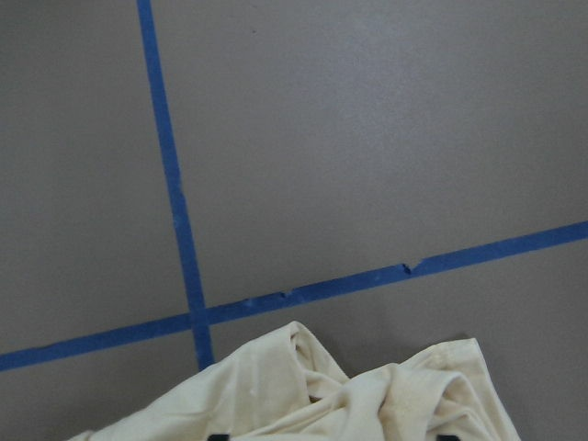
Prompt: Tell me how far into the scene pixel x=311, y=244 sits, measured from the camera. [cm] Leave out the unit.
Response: 26.1

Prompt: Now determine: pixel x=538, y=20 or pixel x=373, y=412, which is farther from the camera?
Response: pixel x=538, y=20

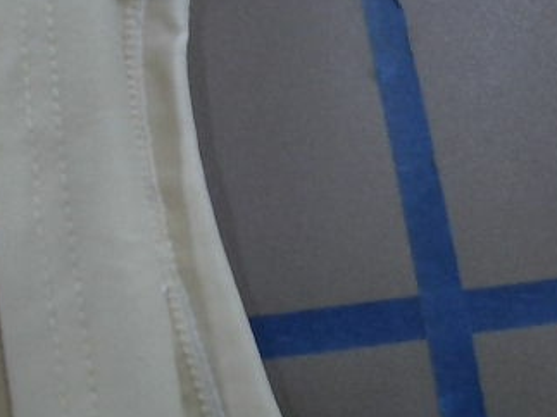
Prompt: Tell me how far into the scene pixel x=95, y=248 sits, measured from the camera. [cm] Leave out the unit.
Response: 17.4

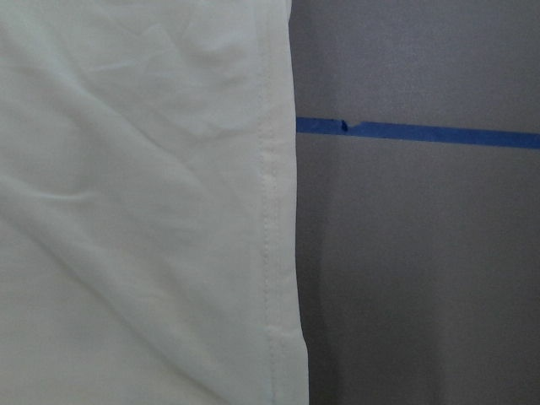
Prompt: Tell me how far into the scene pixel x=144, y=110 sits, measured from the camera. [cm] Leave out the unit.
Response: 23.6

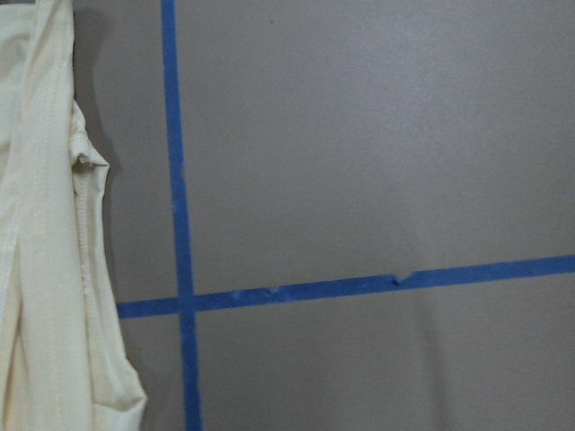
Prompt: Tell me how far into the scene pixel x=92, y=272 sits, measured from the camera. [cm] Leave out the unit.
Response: 26.5

